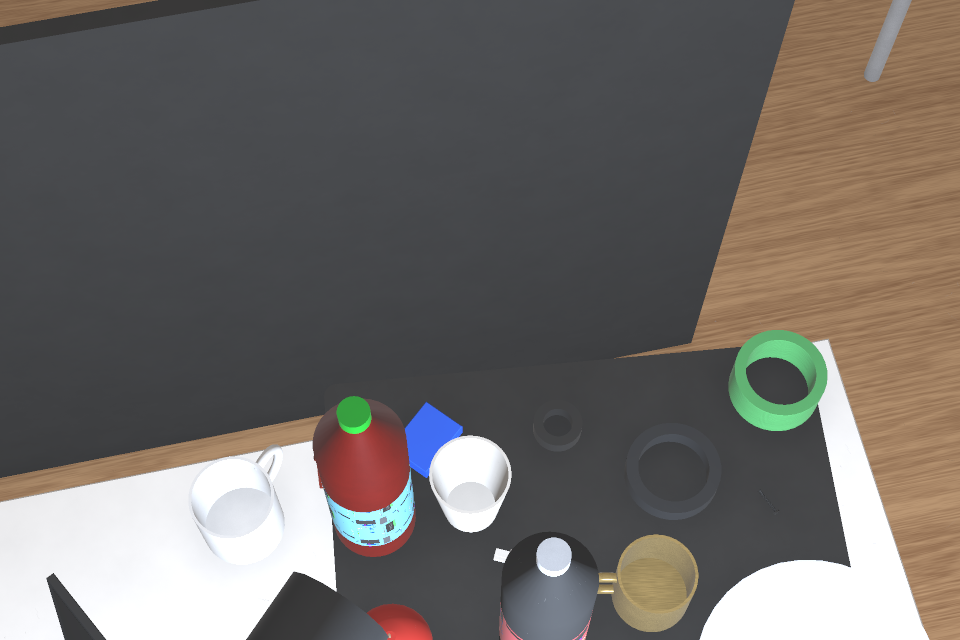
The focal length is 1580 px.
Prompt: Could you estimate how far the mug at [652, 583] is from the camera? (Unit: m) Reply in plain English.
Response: Looks like 1.66 meters.

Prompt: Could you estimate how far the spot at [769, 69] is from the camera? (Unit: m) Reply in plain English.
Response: Looks like 1.82 meters.

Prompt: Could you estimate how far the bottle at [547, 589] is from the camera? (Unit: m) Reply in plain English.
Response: Looks like 1.38 meters.

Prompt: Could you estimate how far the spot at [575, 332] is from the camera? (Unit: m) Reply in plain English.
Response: Looks like 2.40 meters.

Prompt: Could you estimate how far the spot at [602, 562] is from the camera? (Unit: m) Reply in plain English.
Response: Looks like 1.67 meters.

